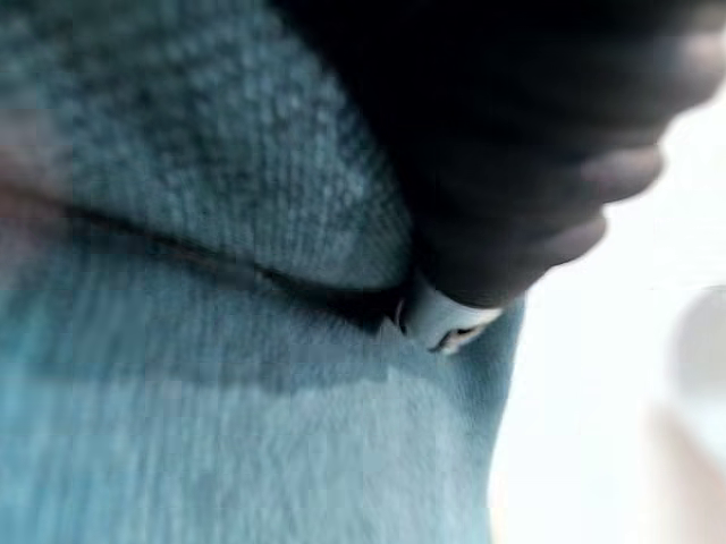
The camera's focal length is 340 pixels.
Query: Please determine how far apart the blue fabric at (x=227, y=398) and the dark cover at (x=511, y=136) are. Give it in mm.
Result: 73 millimeters
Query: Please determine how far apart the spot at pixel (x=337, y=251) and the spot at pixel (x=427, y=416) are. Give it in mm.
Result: 68 millimeters
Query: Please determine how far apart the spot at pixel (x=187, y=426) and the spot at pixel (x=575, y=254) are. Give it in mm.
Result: 82 millimeters
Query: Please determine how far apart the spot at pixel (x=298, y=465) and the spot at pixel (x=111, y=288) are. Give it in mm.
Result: 55 millimeters
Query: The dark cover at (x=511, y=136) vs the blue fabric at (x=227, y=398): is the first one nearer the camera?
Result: yes
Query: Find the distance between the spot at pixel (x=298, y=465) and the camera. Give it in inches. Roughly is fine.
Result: 3 inches
